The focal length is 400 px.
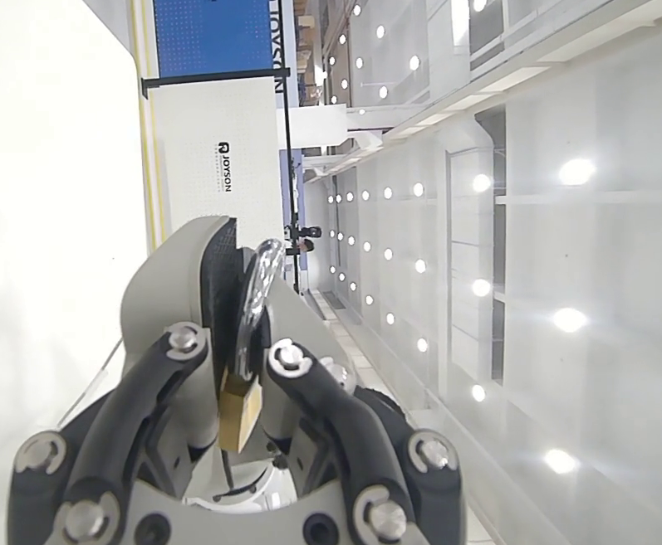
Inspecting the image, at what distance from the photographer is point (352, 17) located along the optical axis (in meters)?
6.889

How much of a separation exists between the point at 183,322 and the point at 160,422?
0.031 m

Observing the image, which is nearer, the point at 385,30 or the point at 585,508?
the point at 585,508

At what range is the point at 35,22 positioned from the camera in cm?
30.5

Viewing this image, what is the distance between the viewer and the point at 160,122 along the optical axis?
2.797 m

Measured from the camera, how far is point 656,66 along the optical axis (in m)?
3.977

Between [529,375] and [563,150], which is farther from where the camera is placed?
[529,375]

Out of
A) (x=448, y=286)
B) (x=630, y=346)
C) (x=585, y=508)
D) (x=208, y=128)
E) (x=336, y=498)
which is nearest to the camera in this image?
(x=336, y=498)

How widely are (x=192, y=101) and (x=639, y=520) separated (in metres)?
5.956

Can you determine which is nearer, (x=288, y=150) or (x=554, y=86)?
(x=288, y=150)

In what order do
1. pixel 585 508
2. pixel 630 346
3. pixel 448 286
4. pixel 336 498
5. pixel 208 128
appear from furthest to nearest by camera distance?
pixel 448 286
pixel 585 508
pixel 630 346
pixel 208 128
pixel 336 498

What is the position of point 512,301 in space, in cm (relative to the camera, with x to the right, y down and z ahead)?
(224.9, 36.1, 552.0)

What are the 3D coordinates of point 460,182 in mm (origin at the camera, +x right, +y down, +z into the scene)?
(1788, -1274, 5959)

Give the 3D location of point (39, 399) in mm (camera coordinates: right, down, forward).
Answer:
(-267, 120, 321)

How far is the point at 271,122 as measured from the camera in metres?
2.949

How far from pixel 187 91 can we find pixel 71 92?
2.786m

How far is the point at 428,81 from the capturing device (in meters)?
5.985

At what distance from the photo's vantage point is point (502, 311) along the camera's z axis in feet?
19.378

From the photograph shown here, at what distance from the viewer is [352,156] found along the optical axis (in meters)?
7.079

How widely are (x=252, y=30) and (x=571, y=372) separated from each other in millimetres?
4904

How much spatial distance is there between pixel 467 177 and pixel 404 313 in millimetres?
2499

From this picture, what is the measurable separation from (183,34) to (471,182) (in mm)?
4358

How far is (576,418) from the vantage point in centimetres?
501.7
